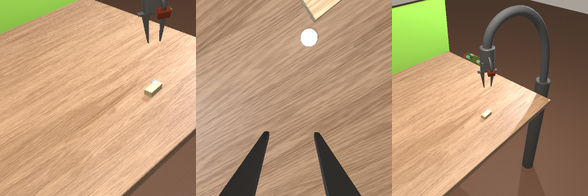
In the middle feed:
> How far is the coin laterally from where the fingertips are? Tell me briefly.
Probably 19 mm right.
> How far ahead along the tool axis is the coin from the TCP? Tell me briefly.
Looks like 96 mm.
